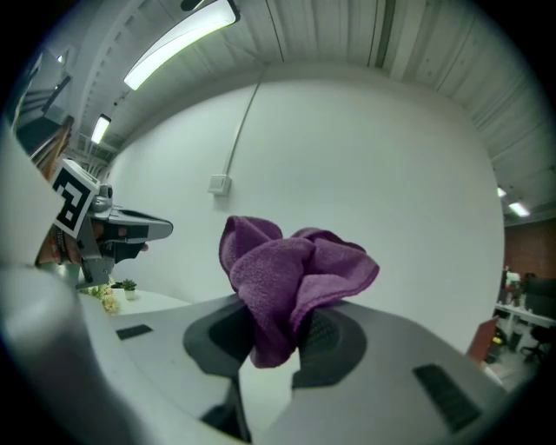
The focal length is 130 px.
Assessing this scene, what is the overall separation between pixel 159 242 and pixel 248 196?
2.192 ft

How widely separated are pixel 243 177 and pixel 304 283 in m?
0.568

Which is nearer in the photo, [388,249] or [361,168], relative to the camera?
[388,249]

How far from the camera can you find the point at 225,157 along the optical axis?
60.5 centimetres

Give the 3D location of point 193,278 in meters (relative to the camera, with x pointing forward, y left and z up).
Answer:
(0.555, 0.430, -0.269)

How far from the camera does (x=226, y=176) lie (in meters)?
0.539

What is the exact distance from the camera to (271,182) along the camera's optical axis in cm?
53.1

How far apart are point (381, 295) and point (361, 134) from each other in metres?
0.681

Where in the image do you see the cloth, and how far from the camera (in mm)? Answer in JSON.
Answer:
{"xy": [291, 278], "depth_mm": 87}

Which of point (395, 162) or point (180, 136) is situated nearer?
point (395, 162)

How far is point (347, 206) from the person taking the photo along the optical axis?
0.454 meters

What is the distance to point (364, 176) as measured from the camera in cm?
45.3

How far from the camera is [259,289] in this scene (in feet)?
0.262

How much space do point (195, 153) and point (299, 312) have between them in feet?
3.061

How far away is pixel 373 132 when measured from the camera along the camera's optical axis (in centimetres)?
46.3

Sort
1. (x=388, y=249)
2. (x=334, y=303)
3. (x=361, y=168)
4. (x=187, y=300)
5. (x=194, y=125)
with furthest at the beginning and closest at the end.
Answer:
(x=194, y=125) → (x=187, y=300) → (x=361, y=168) → (x=388, y=249) → (x=334, y=303)

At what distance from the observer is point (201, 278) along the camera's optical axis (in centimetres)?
54.6

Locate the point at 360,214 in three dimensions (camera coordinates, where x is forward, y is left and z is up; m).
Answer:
(0.440, -0.299, 0.038)
